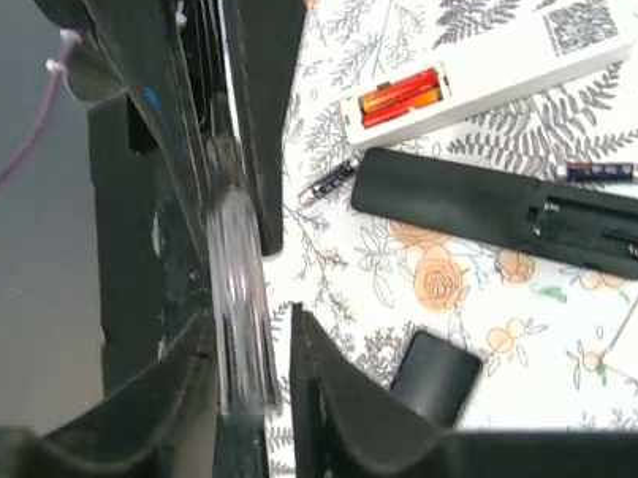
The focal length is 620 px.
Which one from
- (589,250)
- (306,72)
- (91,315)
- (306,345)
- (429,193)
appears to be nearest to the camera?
(306,345)

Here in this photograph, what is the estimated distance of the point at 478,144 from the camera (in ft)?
1.13

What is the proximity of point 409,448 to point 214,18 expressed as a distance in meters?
0.11

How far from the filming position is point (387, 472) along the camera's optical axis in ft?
0.14

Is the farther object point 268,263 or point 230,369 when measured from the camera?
point 268,263

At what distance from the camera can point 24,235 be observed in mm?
481

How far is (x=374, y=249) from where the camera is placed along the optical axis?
0.36m

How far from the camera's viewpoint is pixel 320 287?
1.196ft

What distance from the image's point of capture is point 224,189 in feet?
0.48

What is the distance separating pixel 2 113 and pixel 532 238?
453 mm

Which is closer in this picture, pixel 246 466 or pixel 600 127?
pixel 600 127

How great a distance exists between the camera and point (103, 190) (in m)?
0.45

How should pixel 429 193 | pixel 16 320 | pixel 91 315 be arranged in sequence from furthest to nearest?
pixel 16 320, pixel 91 315, pixel 429 193

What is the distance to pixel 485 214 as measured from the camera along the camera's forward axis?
1.060 ft

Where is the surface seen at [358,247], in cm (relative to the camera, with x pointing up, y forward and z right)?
(-0.5, 36.1, 2.2)

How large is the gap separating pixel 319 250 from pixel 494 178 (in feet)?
0.35

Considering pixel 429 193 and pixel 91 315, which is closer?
pixel 429 193

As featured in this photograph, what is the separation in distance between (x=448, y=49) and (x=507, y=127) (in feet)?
0.17

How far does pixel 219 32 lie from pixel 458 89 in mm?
216

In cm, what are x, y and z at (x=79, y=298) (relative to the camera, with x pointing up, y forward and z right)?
(-4.4, 44.2, -17.5)

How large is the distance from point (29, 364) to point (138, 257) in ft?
0.41

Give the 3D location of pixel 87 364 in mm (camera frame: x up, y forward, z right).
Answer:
(-89, 426, -163)

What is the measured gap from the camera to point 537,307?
1.035 feet
